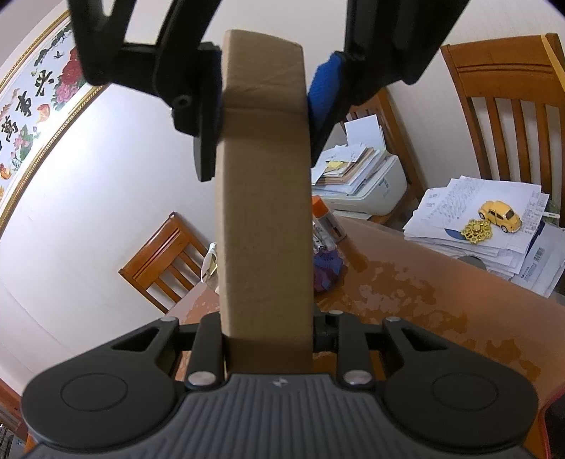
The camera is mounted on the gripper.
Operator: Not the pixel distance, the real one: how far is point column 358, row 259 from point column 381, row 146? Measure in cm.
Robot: 80.0cm
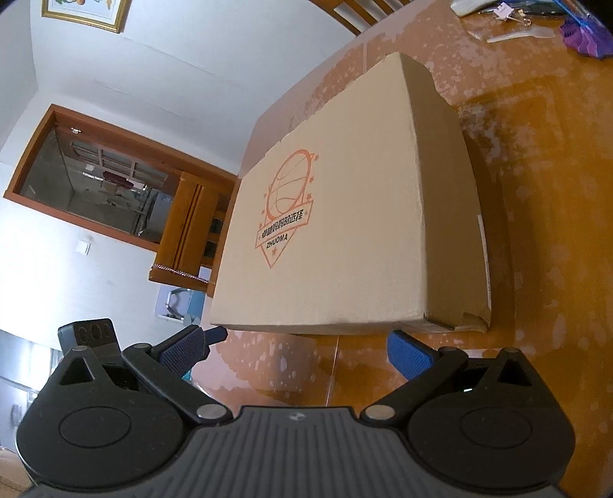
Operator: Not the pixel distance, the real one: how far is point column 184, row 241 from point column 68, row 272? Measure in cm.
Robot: 124.6cm
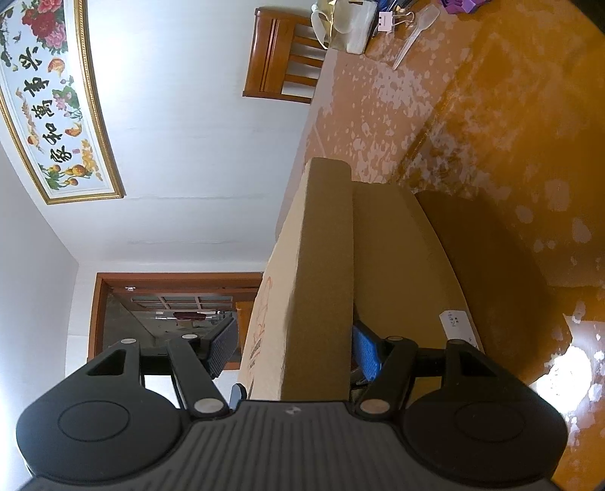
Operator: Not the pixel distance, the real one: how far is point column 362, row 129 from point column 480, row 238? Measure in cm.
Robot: 24.4cm
